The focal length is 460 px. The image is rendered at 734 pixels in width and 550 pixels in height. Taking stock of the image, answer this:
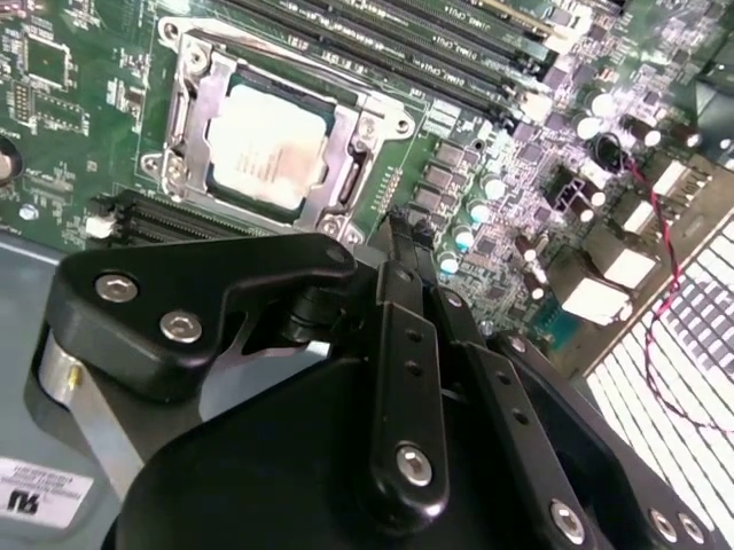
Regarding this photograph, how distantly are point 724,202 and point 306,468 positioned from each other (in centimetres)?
17.8

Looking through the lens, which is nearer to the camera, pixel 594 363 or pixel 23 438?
pixel 23 438

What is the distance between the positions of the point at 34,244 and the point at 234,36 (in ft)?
0.479

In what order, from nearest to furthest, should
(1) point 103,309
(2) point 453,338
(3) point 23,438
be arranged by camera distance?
1. (1) point 103,309
2. (2) point 453,338
3. (3) point 23,438

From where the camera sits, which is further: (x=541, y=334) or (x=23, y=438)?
(x=541, y=334)

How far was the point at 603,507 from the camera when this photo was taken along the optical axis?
0.084 meters

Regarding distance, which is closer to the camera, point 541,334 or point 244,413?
point 244,413

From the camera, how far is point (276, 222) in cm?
20.4

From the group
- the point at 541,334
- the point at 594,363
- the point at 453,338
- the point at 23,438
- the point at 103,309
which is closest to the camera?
the point at 103,309

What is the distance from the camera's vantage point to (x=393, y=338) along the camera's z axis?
0.087 m

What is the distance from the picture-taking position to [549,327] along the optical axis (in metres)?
0.227

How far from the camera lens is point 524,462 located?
0.233 ft

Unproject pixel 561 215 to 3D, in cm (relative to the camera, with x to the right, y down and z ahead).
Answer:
(8.7, -2.5, 20.1)

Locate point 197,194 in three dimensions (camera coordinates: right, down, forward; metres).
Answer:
(-0.073, -0.034, 0.198)

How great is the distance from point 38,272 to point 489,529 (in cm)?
22.8

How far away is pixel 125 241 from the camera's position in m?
0.212

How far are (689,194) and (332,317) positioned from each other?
15.6cm

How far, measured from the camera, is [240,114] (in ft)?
0.578

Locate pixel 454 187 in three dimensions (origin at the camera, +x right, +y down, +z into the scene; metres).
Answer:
(0.038, -0.036, 0.194)

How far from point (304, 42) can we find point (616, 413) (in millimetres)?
187

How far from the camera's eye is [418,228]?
15.5 centimetres

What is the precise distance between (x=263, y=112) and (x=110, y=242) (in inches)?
3.74

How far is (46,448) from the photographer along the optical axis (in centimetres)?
15.2
